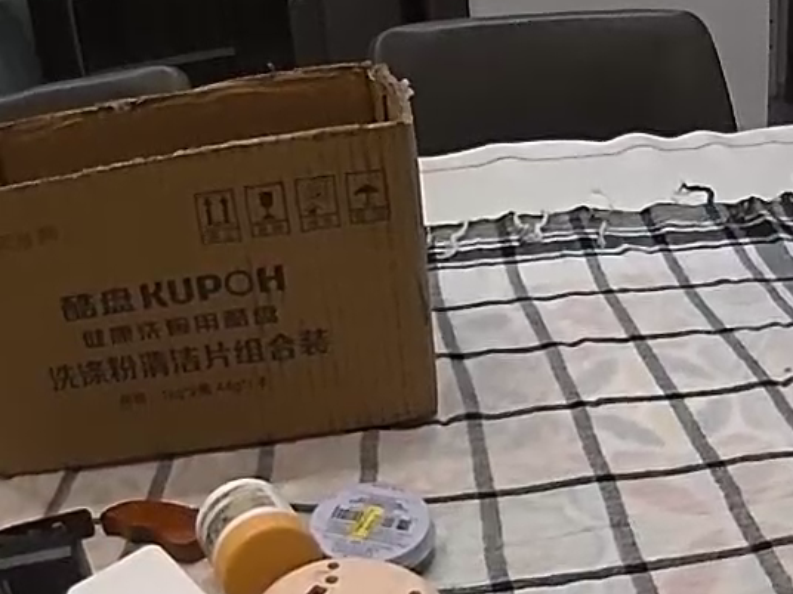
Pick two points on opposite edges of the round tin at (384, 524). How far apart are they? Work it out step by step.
Real size: about 5.2 cm
Endpoints: (312, 512), (435, 534)
Size in pixels = sqrt((435 - 312)^2 + (534 - 512)^2) = 125 px
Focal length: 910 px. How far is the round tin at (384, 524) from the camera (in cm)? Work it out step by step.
Depth = focal length * real size / size in pixels = 910 * 5.2 / 125 = 37.9 cm
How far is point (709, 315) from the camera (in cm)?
51.7
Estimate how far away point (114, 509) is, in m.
0.398
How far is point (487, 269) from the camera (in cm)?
59.6
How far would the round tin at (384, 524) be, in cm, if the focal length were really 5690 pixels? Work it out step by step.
Depth = focal length * real size / size in pixels = 5690 * 5.2 / 125 = 236.7 cm
